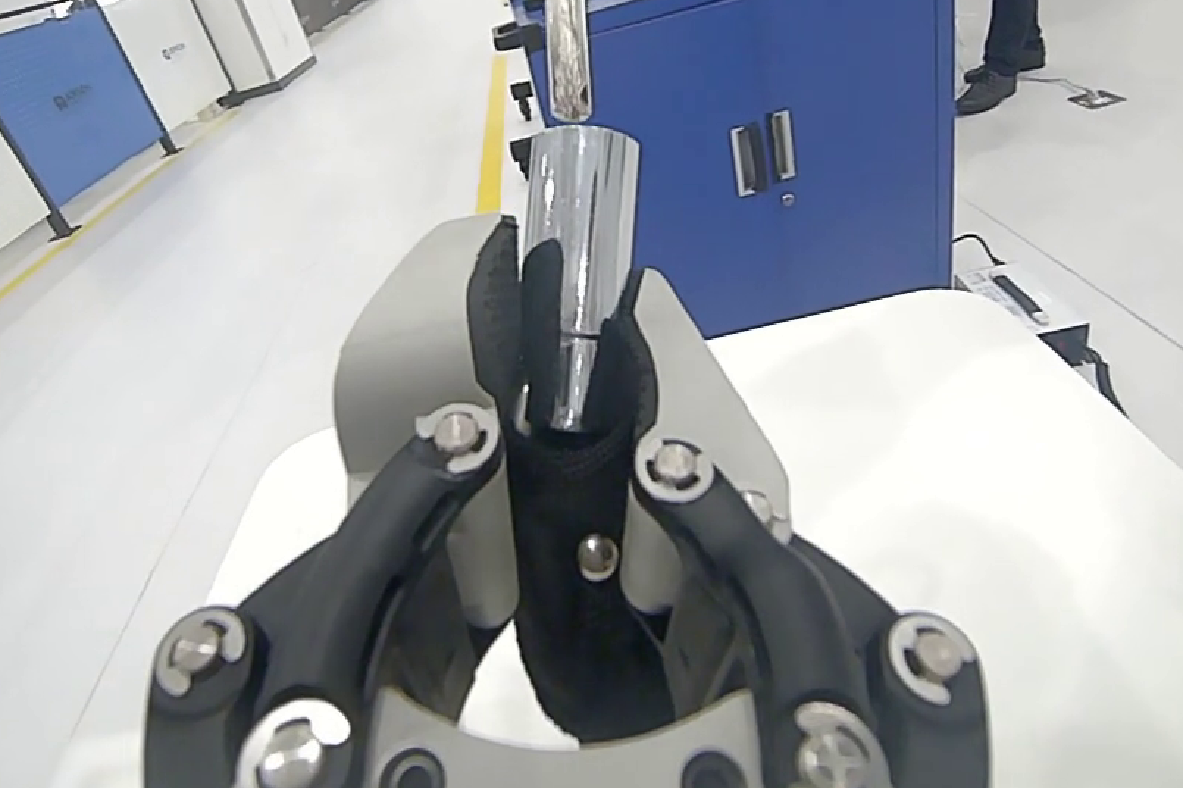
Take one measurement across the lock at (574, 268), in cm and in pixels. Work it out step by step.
True size ≈ 5.1 cm
Edge pixels: (563, 421), (585, 125)
Size in the image = sqrt((585 - 563)^2 + (421 - 125)^2) = 297 px
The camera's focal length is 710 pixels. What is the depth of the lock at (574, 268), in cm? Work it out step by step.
Depth = focal length * true size / size in the image = 710 * 5.1 / 297 = 12.2 cm
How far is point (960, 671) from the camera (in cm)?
7.1
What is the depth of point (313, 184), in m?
3.469
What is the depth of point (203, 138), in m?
5.177
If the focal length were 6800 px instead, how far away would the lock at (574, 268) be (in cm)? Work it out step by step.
Depth = focal length * true size / size in the image = 6800 * 5.1 / 297 = 116.8 cm
